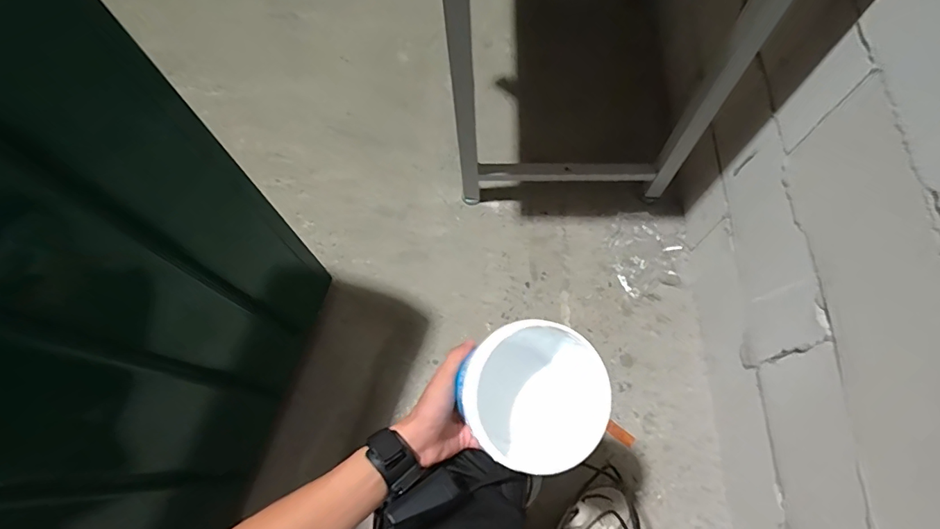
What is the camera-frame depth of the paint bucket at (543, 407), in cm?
46.2
